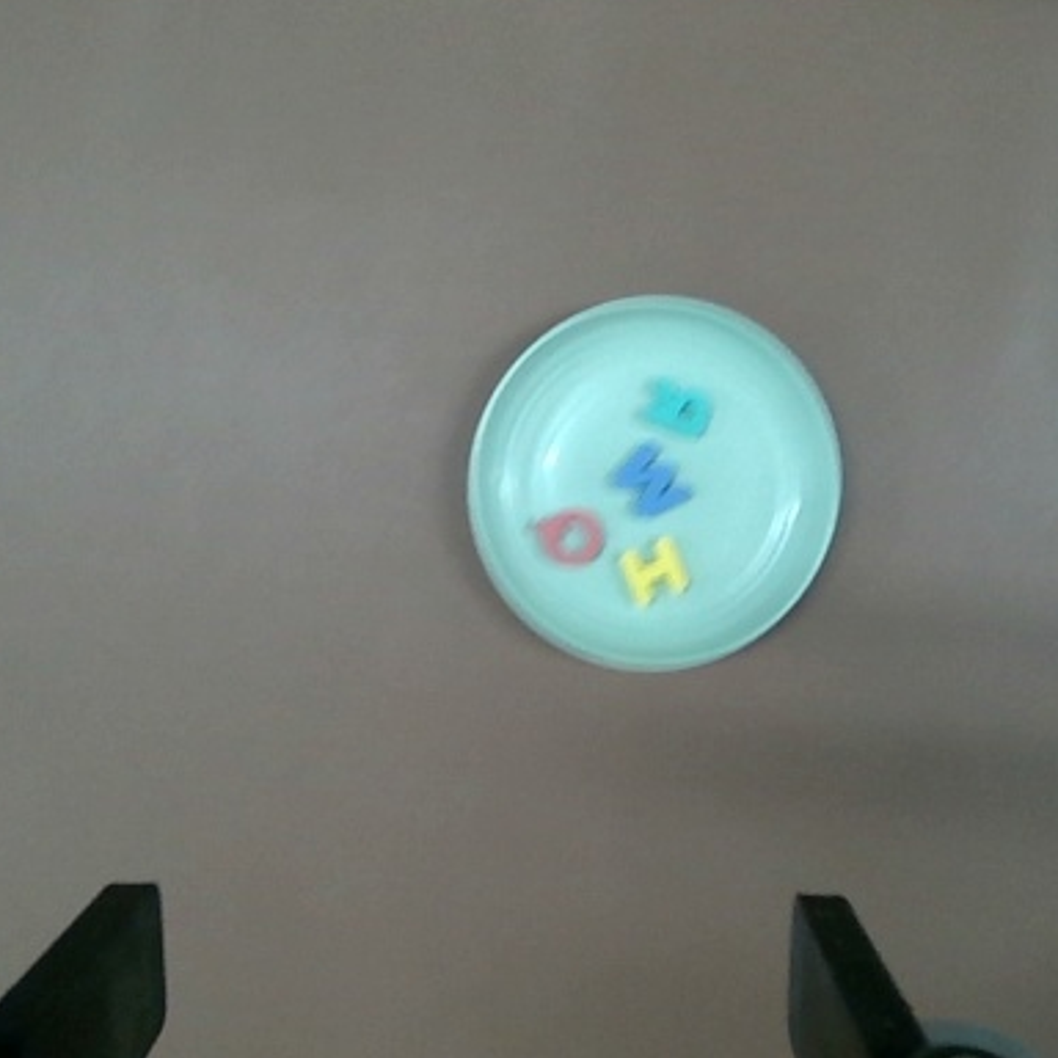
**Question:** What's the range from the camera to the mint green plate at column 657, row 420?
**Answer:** Its depth is about 60 centimeters.

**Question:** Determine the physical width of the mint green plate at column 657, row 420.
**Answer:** My estimate is 20 centimeters.

